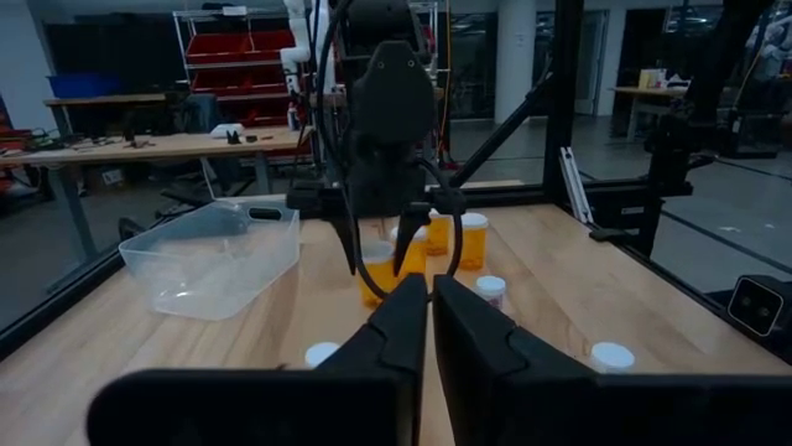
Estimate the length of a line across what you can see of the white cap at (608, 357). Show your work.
Real span: about 2.9 cm
Endpoints: (592, 357), (634, 357)
Span in pixels = 634 - 592 = 42 px
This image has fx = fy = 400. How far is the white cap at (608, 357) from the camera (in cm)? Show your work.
Depth = focal length * real span / span in pixels = 400 * 2.9 / 42 = 27.6 cm
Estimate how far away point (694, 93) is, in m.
0.71
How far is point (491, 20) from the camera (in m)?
4.74
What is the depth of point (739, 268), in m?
2.25
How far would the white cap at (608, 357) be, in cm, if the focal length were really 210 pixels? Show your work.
Depth = focal length * real span / span in pixels = 210 * 2.9 / 42 = 14.5 cm
